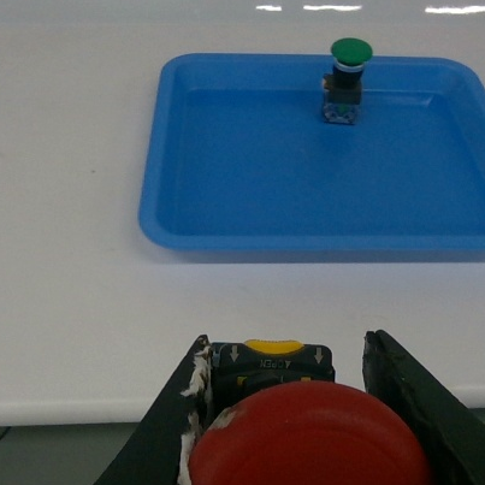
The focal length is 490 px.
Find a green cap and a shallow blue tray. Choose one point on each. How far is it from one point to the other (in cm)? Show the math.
Green cap: pixel (350, 52), depth ≈ 45.0 cm
Shallow blue tray: pixel (249, 172), depth ≈ 45.4 cm
Difference in the image plane ≈ 14.6 cm
Depth difference = 45.4 − 45.0 = 0.4 cm
Straight-line distance = √(difference in the image plane² + depth difference²) = √(14.6² + 0.4²) = 14.6 cm
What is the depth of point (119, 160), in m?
0.465
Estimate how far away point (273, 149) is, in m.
0.475
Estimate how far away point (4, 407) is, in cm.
32.1
